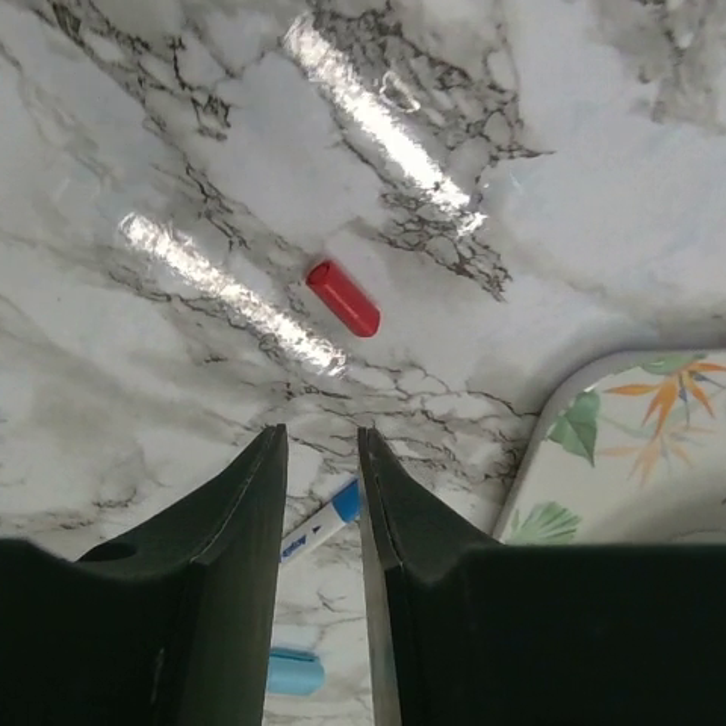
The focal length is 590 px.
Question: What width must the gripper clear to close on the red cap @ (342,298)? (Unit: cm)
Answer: Roughly 1.4 cm

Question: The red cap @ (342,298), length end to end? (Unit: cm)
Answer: Roughly 3.4 cm

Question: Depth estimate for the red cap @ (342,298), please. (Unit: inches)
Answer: Roughly 8.1 in

